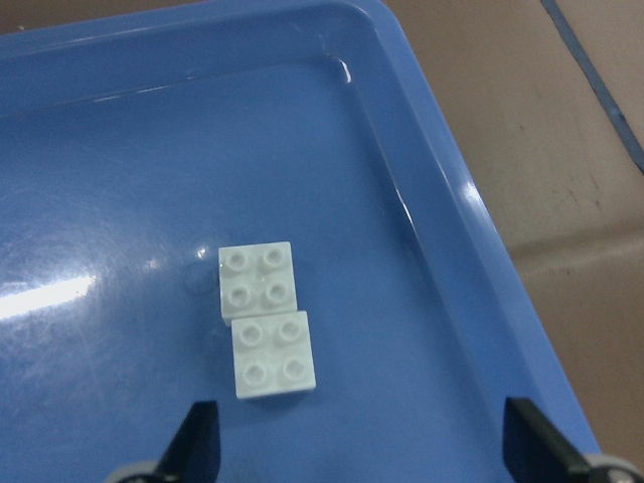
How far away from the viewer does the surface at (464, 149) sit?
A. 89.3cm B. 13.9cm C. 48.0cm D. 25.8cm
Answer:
D
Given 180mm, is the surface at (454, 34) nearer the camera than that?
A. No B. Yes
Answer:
A
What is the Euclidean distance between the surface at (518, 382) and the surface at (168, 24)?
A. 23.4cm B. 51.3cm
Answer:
A
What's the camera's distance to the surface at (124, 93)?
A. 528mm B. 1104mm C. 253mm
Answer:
C
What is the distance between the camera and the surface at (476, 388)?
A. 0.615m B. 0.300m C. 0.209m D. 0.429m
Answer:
C
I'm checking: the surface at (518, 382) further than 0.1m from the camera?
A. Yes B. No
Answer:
A
